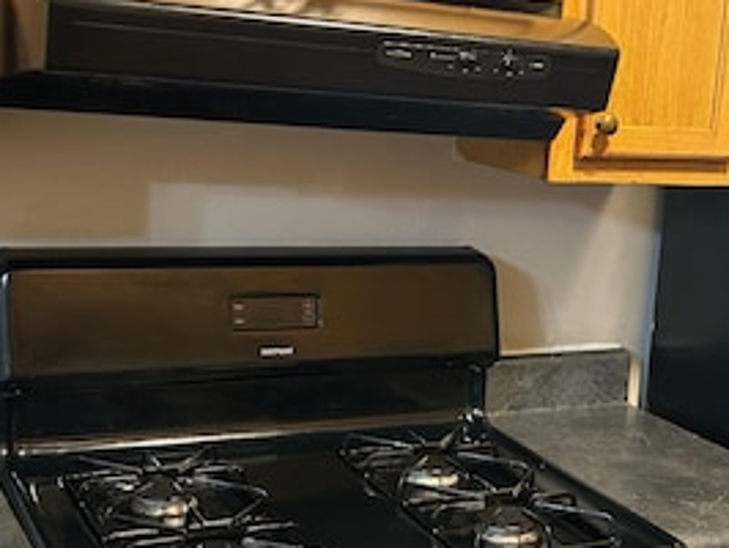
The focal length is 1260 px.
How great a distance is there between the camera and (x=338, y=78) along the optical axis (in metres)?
1.57

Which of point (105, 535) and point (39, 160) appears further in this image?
point (39, 160)

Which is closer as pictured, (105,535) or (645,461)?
(105,535)

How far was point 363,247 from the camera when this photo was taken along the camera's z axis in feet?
7.00

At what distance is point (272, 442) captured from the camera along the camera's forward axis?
2.03 meters

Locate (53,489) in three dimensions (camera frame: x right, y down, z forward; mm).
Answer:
(-431, 301, 1799)

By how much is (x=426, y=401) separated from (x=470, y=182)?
1.28ft

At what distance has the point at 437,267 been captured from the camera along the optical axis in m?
2.13

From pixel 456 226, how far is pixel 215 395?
528 millimetres

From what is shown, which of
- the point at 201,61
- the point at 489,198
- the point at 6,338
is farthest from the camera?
the point at 489,198

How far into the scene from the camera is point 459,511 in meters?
1.79

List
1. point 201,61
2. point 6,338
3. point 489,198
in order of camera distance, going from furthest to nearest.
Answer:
1. point 489,198
2. point 6,338
3. point 201,61

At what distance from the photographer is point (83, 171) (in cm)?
196

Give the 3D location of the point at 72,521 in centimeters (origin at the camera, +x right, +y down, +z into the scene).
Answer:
(-38, 33, 169)

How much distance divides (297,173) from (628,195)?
65cm

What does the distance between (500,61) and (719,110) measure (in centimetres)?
53

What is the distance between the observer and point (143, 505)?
1.71m

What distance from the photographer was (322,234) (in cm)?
212

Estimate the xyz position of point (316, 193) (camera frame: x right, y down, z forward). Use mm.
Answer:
(-77, -132, 2102)

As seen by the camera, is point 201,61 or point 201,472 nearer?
point 201,61

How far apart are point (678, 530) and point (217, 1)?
3.13ft

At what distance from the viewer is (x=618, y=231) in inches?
92.5

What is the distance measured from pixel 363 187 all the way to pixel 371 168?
0.04m
